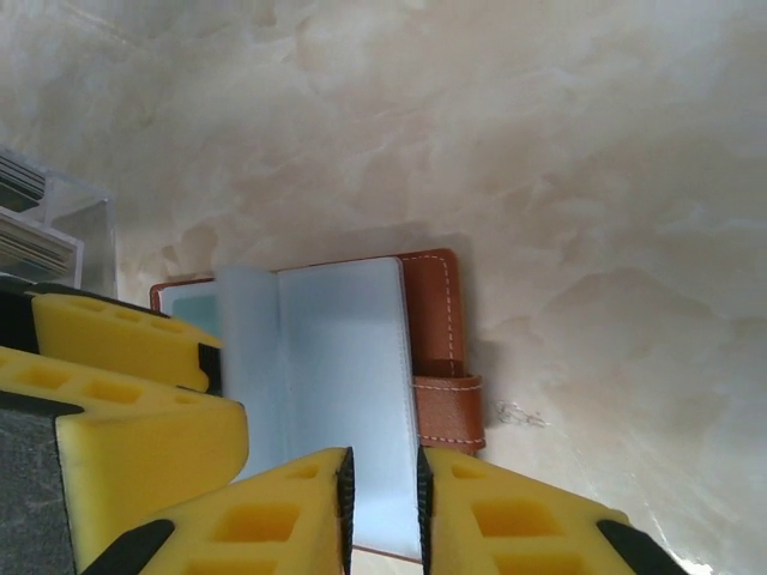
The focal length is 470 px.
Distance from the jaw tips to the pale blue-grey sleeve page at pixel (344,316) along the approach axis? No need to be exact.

7 centimetres

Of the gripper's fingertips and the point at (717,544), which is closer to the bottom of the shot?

the point at (717,544)

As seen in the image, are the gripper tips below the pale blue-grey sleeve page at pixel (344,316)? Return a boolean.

true

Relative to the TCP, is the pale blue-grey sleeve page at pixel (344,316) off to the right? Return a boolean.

false

